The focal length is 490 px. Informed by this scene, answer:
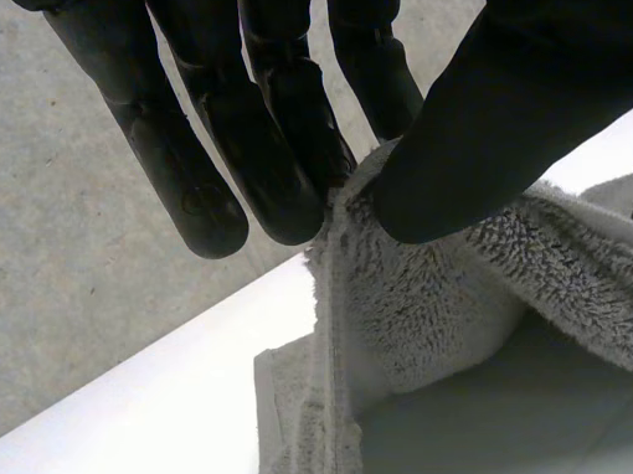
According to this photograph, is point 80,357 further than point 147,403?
Yes

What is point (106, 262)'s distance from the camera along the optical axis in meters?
0.630

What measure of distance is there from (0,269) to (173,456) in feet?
1.100

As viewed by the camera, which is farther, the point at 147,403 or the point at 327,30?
the point at 327,30

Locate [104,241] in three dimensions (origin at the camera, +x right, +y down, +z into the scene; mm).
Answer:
(-265, 6, 628)

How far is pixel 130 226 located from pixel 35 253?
11.1 centimetres

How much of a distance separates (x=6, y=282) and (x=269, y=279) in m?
0.316

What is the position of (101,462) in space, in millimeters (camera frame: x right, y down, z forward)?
(-194, 204, 443)

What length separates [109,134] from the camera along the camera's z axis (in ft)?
2.046

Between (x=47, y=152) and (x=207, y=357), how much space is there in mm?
310

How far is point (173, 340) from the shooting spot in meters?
0.640

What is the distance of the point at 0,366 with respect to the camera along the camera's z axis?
1.908ft

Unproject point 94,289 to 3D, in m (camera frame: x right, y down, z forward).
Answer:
(-0.277, 0.067, 0.625)

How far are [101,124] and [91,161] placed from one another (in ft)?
0.156

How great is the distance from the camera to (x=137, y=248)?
2.121 feet

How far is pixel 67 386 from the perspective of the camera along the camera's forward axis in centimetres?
61.5

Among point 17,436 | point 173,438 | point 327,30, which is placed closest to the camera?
point 173,438

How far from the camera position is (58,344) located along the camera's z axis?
608 mm

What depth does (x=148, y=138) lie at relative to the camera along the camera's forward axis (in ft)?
0.409

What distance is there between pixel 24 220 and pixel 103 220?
84 millimetres

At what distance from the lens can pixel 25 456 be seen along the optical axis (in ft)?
1.702

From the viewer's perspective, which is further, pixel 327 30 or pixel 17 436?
pixel 327 30

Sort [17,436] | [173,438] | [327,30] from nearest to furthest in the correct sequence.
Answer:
[173,438]
[17,436]
[327,30]
